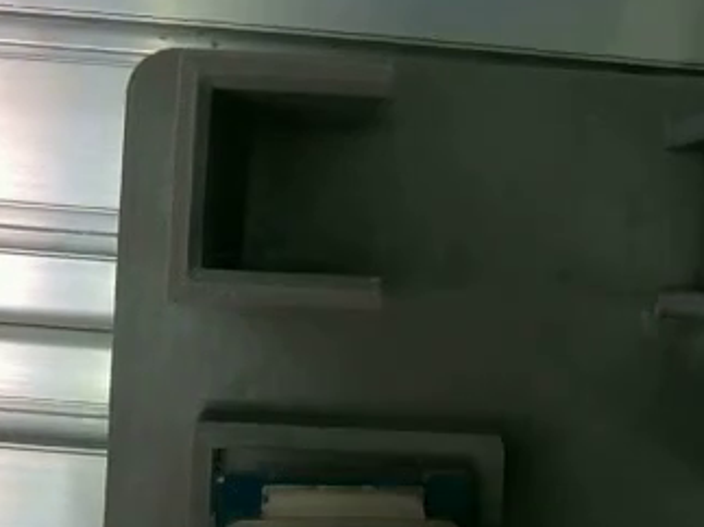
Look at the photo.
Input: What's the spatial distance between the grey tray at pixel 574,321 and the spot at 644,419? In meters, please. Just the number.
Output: 0.024
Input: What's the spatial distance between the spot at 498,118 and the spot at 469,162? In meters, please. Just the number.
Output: 0.010
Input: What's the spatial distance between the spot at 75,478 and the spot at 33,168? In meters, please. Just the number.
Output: 0.063
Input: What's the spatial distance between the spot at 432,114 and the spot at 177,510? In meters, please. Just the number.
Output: 0.092
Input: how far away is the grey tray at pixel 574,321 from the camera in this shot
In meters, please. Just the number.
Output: 0.175
